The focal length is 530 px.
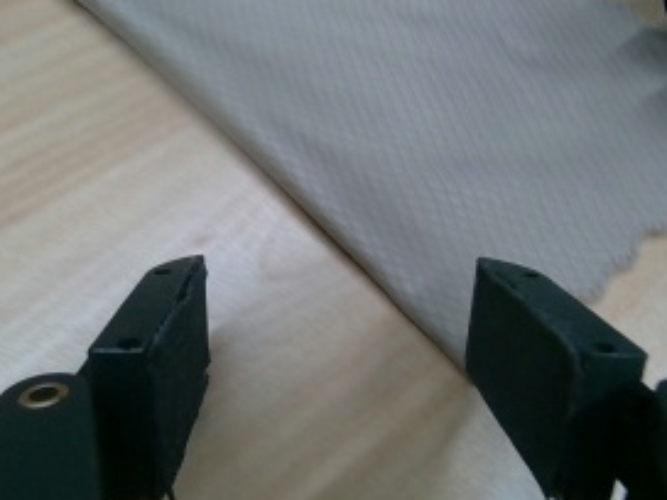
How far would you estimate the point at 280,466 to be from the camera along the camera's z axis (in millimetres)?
99

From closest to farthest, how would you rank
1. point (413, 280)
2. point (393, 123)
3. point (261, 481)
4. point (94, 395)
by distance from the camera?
point (94, 395), point (261, 481), point (413, 280), point (393, 123)

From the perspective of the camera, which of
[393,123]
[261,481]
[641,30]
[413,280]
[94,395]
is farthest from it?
[641,30]

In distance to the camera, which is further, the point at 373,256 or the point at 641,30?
the point at 641,30

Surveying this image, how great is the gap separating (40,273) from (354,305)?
0.227 feet

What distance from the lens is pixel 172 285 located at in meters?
0.080

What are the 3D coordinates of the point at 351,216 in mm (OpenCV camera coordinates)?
(4, -8, 127)

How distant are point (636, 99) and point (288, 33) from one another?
0.099m

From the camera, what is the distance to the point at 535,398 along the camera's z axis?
76mm

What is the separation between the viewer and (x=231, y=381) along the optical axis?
0.106 m

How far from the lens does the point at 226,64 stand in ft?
0.478

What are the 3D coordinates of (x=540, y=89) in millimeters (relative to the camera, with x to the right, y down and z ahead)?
(57, -45, 155)

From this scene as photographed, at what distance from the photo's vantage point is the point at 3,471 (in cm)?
5.0

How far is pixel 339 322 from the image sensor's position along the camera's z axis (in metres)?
0.114

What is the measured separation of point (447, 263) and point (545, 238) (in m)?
0.026

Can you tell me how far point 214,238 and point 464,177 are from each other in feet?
0.209

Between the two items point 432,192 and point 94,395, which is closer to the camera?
point 94,395

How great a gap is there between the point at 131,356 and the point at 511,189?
0.105m

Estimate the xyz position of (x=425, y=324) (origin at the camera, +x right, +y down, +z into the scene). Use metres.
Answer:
(0.020, 0.016, 0.117)

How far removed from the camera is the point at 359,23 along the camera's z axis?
0.159 m

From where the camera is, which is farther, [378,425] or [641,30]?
[641,30]

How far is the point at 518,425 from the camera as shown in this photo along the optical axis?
0.263ft

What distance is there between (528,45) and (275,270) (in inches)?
4.12
